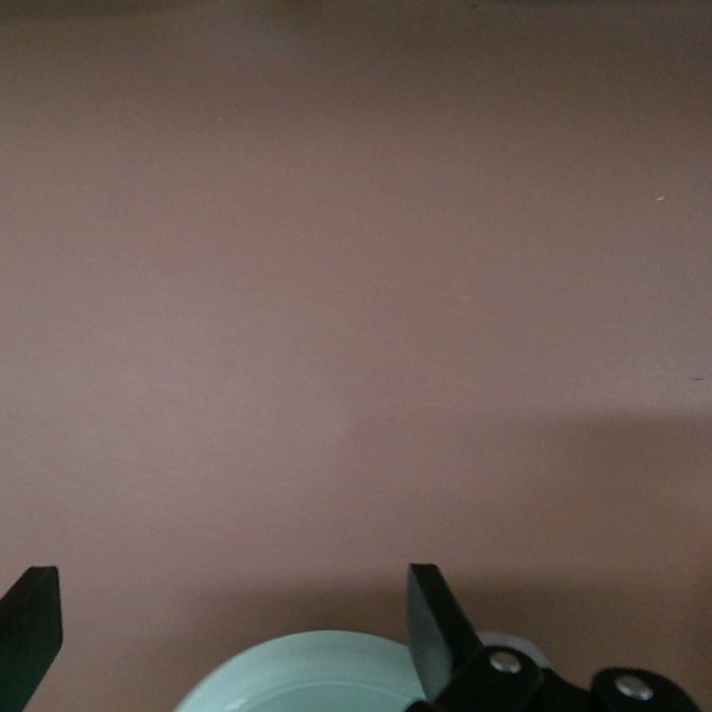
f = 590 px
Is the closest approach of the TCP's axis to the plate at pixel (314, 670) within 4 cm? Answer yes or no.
no
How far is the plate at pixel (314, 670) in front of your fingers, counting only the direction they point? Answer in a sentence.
Moving straight along its axis, the tool tip reaches the level of the plate at pixel (314, 670) after 8.3 cm.
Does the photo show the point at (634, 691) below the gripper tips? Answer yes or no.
Yes.
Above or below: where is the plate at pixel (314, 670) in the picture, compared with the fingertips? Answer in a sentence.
In the picture, the plate at pixel (314, 670) is below the fingertips.
